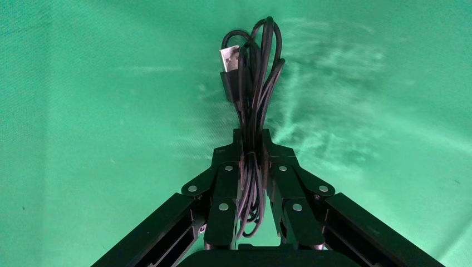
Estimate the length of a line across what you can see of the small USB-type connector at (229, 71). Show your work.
Real span ≈ 3.3 cm
Edge pixels: (229, 47), (229, 100)
Apparent span = 100 − 47 = 53 px
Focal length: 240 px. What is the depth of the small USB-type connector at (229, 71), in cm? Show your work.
Depth = focal length × real span / apparent span = 240 × 3.3 / 53 = 14.9 cm
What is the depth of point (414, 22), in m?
0.146
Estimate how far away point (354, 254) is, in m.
0.084
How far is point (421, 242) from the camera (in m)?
0.213
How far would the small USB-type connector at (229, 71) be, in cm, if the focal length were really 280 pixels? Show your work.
Depth = focal length × real span / apparent span = 280 × 3.3 / 53 = 17.4 cm
